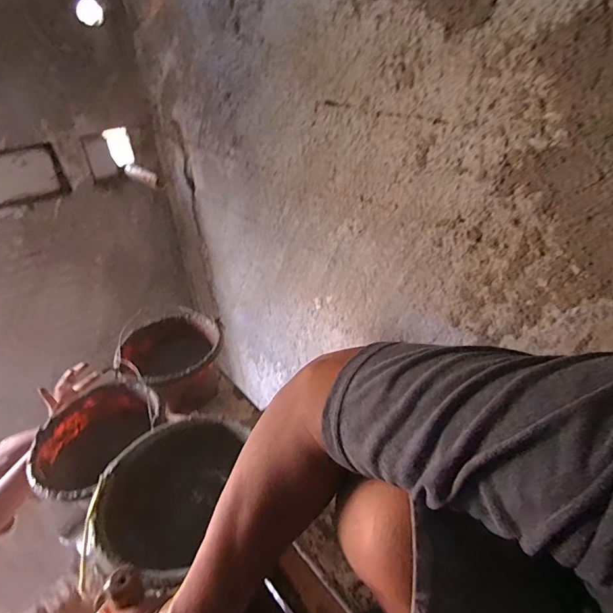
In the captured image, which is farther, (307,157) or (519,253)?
(307,157)

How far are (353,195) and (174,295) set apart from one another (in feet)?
4.699

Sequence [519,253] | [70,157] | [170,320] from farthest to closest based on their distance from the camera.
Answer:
[70,157] → [170,320] → [519,253]

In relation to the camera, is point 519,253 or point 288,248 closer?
point 519,253

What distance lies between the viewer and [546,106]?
2.079 feet

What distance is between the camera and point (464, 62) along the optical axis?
0.699 meters

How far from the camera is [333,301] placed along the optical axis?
128.3 centimetres

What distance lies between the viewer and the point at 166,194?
76.74 inches

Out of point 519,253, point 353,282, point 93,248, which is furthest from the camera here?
point 93,248

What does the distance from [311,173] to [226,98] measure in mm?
435

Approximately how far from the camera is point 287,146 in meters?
1.146

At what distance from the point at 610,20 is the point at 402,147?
383mm

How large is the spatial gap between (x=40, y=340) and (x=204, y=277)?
812 mm

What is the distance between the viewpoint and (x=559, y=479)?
0.175m

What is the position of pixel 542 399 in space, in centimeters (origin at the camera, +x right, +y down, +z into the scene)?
(11.1, 4.4, 19.1)

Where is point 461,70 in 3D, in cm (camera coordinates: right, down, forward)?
(27.3, -41.4, 71.0)

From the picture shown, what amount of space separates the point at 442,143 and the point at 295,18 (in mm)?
493

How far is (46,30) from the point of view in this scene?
149.9 centimetres

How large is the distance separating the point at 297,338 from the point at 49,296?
47.12 inches

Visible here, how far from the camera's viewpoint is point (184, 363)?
1.053 m

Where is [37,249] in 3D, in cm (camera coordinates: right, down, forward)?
(-117.0, -24.9, 177.1)

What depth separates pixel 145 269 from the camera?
2.070 m

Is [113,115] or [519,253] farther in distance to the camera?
[113,115]
